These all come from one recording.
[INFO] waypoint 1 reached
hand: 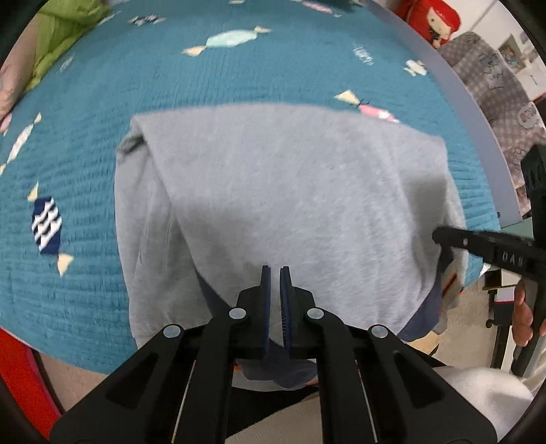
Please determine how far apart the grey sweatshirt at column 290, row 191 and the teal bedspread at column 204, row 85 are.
About 18.8 cm apart.
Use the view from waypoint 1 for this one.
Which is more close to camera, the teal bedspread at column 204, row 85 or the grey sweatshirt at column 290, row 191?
That would be the grey sweatshirt.
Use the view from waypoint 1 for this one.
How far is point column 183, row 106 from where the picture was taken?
Depth: 20.6 cm.
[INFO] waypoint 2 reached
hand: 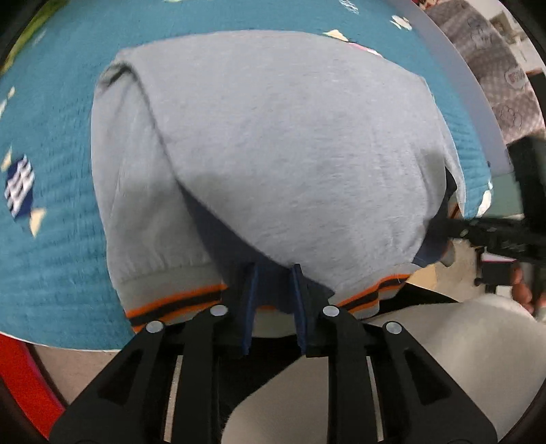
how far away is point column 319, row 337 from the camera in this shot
6.9 cm from the camera.
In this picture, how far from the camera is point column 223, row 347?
It's 6.4 cm away.
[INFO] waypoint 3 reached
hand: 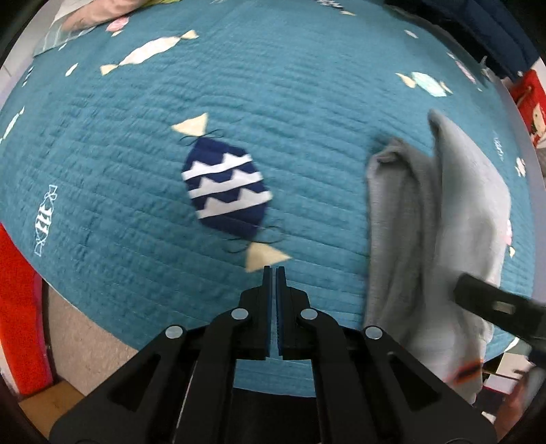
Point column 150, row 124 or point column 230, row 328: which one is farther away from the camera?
point column 150, row 124
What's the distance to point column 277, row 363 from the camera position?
It's 13.7 cm away.
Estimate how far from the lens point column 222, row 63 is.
Roughly 17.8 cm from the viewpoint.
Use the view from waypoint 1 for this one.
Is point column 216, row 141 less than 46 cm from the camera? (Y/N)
Y
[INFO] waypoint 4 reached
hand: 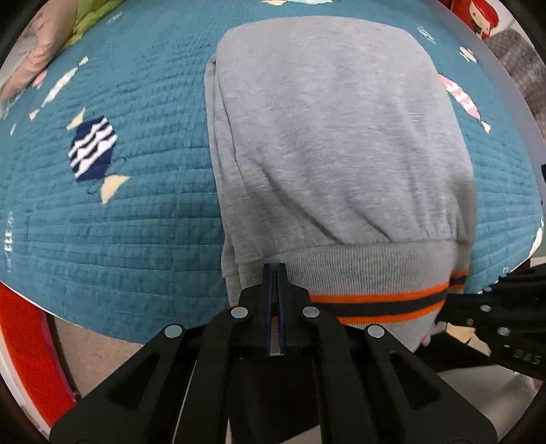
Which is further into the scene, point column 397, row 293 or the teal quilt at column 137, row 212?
That's the teal quilt at column 137, row 212.
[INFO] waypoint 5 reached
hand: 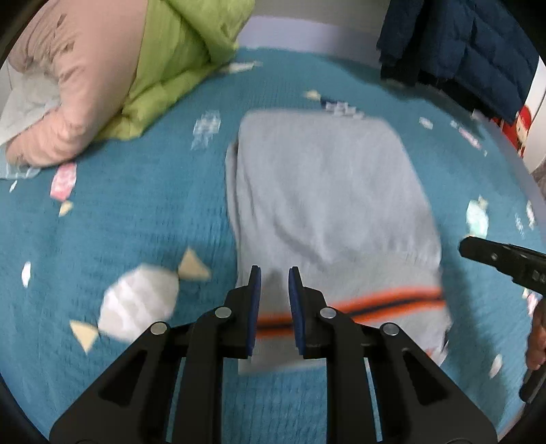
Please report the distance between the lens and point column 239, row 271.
17.5 cm.
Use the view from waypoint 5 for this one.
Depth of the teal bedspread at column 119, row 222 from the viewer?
Approximately 19.4 cm.
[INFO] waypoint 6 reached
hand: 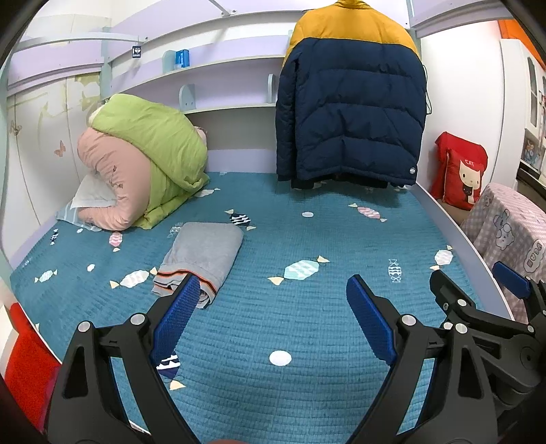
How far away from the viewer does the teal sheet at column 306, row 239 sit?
It's roughly 67.1 cm from the lens.
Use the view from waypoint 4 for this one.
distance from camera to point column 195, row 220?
I'd say 14.4 cm.
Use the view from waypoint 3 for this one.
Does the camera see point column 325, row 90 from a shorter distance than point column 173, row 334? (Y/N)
N
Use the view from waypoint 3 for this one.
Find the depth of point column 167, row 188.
Approximately 15.1 cm.
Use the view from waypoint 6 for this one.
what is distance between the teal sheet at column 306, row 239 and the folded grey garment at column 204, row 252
Somewhere around 32.2 cm.
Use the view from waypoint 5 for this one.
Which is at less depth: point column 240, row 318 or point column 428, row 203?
It's point column 240, row 318.
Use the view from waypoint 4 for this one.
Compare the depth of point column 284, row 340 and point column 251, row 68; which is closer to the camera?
point column 284, row 340
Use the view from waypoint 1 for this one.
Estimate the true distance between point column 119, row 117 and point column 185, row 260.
It comes to 21.9 cm.
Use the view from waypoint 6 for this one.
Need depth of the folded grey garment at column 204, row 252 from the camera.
Roughly 59.4 cm from the viewpoint.
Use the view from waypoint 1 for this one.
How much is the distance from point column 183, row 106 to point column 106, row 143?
About 11.1 cm.
